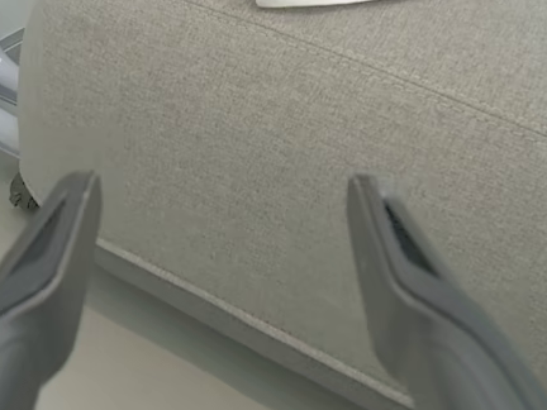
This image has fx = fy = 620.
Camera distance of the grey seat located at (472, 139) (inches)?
13.5 in
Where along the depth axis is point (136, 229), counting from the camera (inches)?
18.0 in
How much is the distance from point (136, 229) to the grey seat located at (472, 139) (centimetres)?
24.4 cm
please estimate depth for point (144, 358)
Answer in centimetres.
55.4 cm
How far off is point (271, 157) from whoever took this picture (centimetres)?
37.3 cm
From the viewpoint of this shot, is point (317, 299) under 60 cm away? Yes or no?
yes
